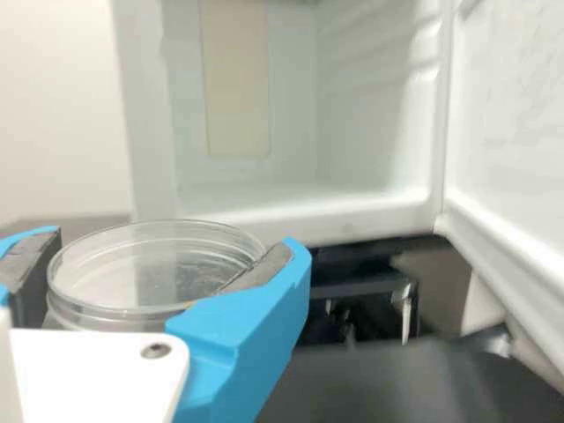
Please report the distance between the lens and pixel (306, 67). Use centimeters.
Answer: 61
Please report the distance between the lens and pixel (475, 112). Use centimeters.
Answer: 35
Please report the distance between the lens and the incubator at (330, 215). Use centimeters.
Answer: 38
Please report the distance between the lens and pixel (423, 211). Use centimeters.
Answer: 42
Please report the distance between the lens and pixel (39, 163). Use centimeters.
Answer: 79
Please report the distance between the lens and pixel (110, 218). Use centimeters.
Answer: 84
